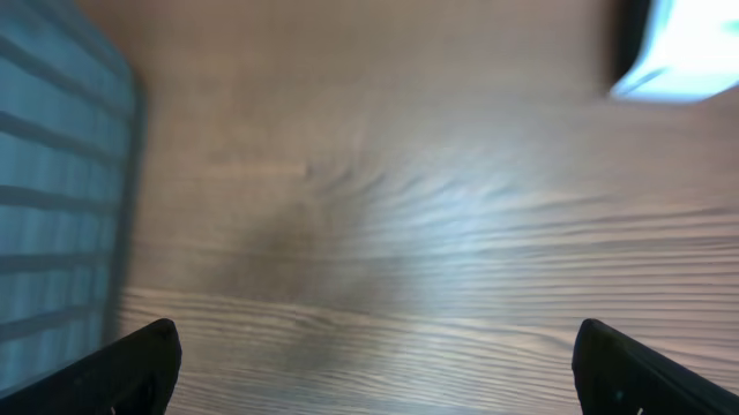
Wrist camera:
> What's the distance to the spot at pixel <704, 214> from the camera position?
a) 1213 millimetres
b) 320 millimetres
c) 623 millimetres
b)
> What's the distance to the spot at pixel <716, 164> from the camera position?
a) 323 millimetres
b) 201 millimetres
a)
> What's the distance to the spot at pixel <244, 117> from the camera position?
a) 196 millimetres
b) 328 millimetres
b)
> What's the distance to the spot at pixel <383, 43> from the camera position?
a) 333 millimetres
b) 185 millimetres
a)
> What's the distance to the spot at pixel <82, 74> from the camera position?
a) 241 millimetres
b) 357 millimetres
a)
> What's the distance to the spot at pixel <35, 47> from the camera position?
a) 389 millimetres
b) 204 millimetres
b)
